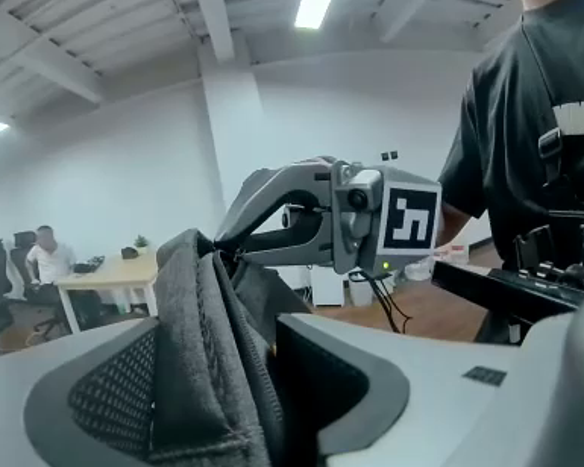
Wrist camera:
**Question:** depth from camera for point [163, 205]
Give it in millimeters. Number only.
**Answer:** 2211

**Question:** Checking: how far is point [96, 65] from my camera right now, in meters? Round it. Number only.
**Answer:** 1.47

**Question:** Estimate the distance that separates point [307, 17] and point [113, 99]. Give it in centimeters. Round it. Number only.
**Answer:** 225

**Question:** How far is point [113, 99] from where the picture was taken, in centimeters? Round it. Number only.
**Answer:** 179

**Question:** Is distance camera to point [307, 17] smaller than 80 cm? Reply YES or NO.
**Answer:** NO.

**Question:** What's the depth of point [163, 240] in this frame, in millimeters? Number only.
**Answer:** 2268

